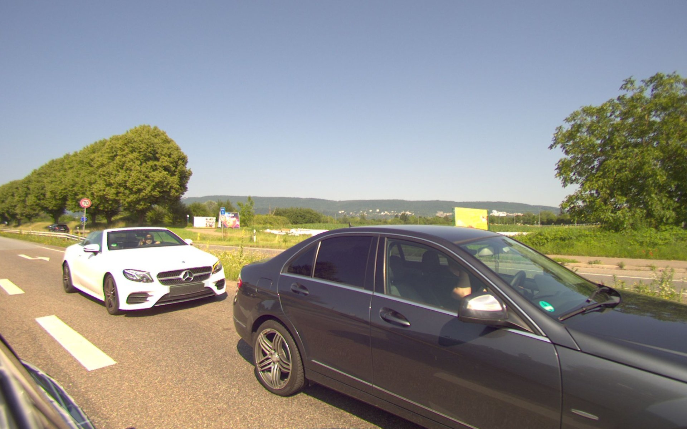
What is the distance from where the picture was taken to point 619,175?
20423 mm

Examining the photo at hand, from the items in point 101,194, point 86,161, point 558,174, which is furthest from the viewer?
point 86,161

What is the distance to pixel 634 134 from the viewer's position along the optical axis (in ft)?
77.4

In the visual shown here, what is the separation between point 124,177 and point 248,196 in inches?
952

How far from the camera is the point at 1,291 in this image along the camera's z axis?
787 centimetres

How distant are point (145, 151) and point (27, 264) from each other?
145ft

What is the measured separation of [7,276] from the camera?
33.3ft

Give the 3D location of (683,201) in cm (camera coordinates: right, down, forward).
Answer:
(2069, -66, 2140)

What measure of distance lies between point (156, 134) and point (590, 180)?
57.2 meters

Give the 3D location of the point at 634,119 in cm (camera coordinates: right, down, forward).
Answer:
(1946, -597, 2341)

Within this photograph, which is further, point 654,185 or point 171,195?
point 171,195

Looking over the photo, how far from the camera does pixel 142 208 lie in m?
51.1

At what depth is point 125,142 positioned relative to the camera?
5244cm

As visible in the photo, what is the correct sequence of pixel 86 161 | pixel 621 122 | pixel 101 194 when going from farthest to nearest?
pixel 86 161
pixel 101 194
pixel 621 122

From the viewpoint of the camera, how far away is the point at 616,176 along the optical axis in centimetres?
2076

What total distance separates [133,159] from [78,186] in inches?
704

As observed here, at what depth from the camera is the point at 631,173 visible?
790 inches

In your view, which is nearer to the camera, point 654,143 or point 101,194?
point 654,143

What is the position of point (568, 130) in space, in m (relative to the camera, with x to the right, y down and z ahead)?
(16.01, -5.58, 24.77)

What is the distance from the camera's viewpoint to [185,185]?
57742 mm

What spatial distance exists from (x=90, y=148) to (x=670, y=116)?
265 ft

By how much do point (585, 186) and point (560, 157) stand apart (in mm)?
2581

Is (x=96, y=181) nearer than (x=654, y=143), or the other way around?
(x=654, y=143)
